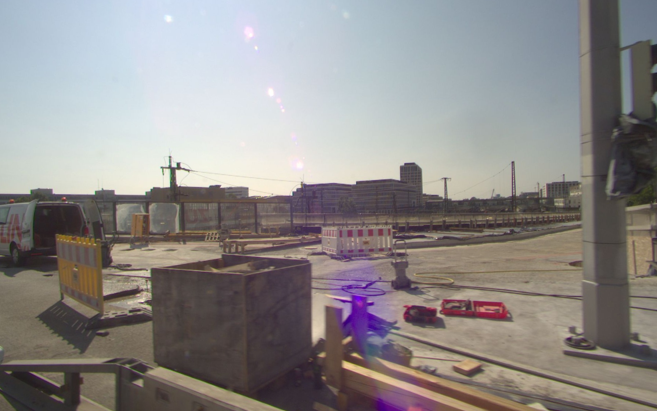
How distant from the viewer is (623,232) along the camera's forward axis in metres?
3.95

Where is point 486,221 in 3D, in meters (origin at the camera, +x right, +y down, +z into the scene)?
(12.66, 1.22, 29.14)

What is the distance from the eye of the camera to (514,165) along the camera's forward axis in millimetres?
73835

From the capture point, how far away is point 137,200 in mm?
19869

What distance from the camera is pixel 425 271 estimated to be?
9629mm

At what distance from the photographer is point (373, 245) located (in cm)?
1530

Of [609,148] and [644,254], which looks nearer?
[609,148]

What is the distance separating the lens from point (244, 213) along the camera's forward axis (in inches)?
795

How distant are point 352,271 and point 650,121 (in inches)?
268

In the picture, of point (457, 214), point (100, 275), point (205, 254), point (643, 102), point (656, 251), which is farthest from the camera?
point (457, 214)

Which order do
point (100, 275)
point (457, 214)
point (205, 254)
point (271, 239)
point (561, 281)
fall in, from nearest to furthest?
point (100, 275) → point (561, 281) → point (205, 254) → point (271, 239) → point (457, 214)

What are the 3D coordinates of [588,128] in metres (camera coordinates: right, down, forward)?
(2.96, -0.84, 4.16)

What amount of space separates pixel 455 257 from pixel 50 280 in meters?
11.9

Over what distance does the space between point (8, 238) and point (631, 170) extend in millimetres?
15703

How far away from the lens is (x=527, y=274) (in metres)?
8.38

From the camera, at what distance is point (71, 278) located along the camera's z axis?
5.82 metres

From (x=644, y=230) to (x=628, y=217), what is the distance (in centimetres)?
702

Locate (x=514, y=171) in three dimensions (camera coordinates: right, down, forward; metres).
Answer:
(37.69, -6.57, 73.73)

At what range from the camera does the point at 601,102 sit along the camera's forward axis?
13.1 ft

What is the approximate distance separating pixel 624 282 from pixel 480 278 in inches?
159

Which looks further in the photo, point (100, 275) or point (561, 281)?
point (561, 281)

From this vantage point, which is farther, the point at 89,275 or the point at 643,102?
the point at 89,275

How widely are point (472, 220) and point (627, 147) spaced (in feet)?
76.3
